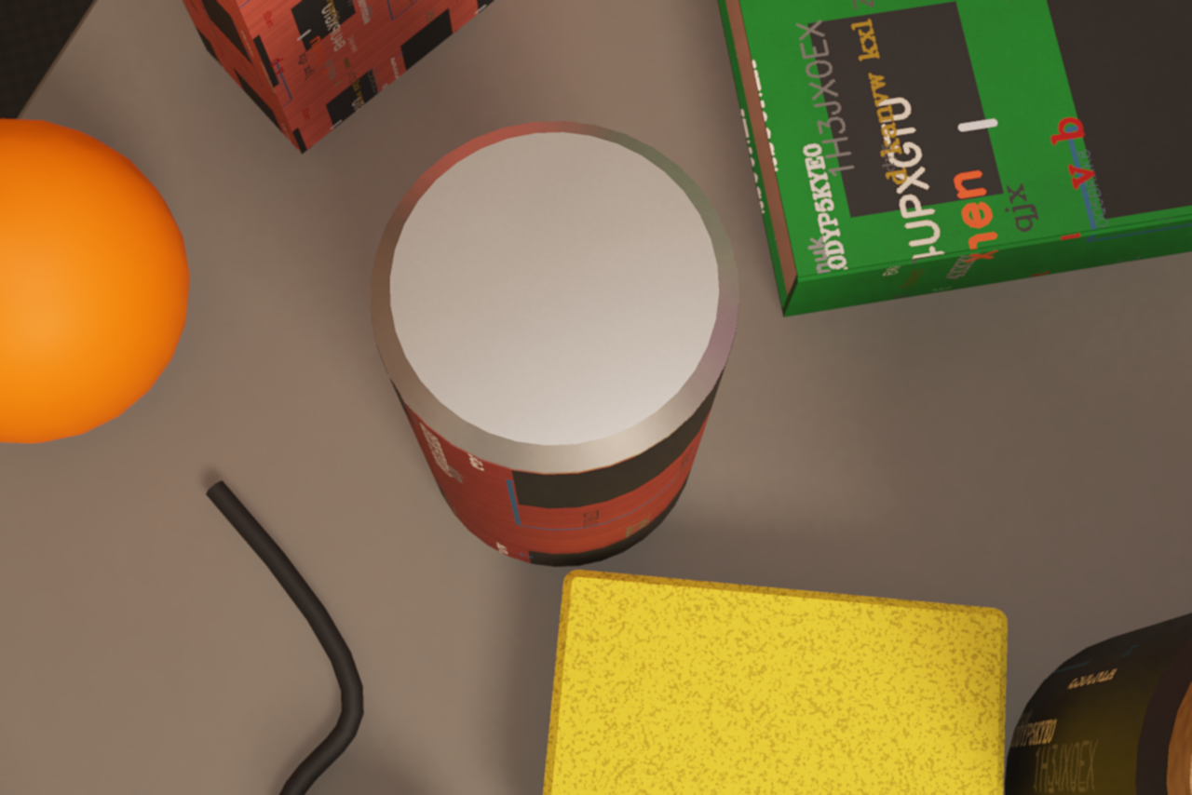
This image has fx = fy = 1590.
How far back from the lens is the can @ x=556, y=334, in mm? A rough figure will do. 277 millimeters
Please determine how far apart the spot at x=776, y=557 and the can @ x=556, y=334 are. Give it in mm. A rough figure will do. 134 millimeters
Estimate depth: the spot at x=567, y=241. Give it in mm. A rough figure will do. 282 millimeters
